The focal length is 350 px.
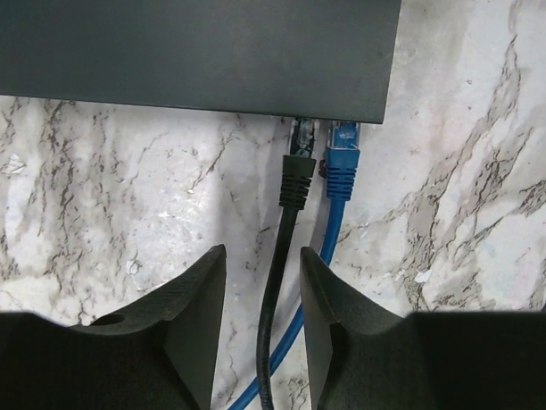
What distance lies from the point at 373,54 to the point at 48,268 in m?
0.17

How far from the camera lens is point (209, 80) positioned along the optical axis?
0.13 m

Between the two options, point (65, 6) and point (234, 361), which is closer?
point (65, 6)

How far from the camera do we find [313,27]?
0.12m

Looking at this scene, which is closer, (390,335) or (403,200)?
(390,335)

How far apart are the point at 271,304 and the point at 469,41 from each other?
147mm

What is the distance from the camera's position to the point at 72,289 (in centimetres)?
17.4

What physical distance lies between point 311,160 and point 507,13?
0.339ft

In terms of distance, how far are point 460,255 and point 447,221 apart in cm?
2.1

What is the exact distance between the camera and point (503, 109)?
15.7cm

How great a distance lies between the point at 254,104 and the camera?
0.426ft

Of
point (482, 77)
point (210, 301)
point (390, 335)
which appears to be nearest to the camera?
point (390, 335)

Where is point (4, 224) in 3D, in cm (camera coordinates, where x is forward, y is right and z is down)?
(16.4, -12.6, 0.9)

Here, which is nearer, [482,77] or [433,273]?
[482,77]

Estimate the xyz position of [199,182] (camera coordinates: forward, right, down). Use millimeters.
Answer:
(162, -34, -10)

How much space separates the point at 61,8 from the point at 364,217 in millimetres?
144

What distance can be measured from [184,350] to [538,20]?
187mm

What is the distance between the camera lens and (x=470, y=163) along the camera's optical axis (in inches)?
6.42

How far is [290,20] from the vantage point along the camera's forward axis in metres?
0.12

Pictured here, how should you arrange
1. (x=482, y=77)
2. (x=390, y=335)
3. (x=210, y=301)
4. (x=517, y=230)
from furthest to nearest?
(x=517, y=230)
(x=482, y=77)
(x=210, y=301)
(x=390, y=335)

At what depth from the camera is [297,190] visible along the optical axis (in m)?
0.15

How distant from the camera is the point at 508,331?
3.3cm

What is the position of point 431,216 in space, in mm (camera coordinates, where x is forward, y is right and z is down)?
(170, 78, 6)
